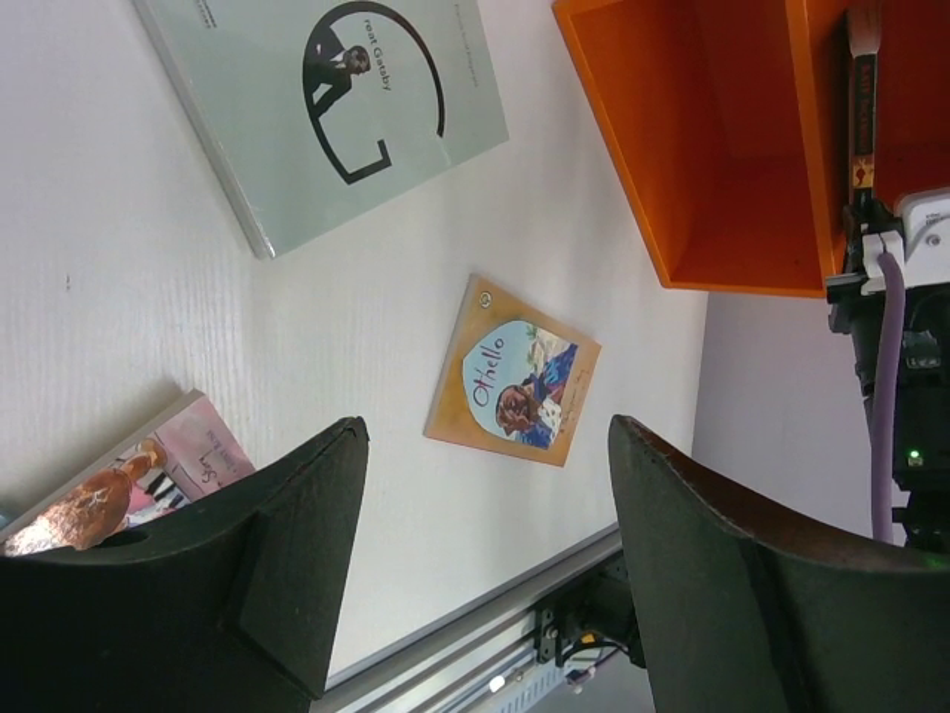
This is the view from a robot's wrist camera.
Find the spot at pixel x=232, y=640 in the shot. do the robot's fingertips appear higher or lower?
higher
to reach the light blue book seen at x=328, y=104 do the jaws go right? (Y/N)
N
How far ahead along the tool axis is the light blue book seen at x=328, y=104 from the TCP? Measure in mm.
approx. 237 mm
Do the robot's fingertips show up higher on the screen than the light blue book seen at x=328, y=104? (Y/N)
N
